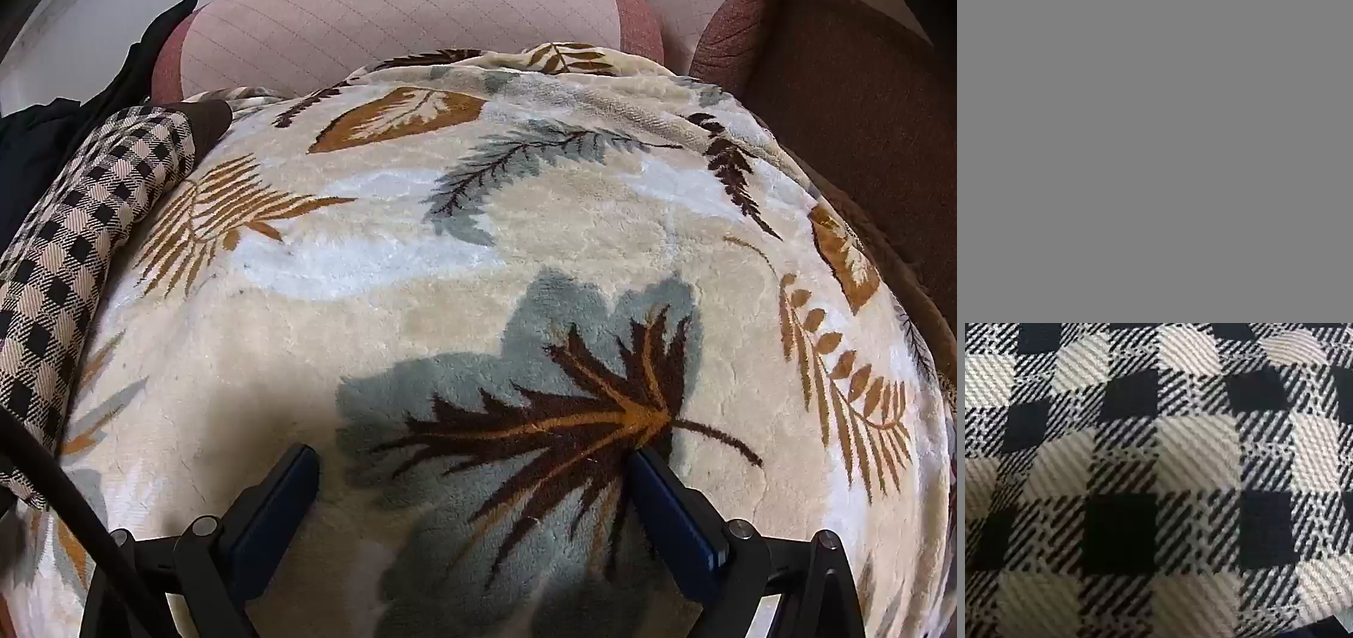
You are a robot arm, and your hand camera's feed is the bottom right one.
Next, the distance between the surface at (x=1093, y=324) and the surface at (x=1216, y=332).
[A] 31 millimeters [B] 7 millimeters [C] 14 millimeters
A
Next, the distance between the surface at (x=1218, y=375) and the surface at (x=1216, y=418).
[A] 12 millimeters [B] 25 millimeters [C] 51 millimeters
A
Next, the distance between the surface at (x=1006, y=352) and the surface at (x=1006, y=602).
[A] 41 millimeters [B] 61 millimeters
B
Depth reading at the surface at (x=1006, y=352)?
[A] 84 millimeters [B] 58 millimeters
A
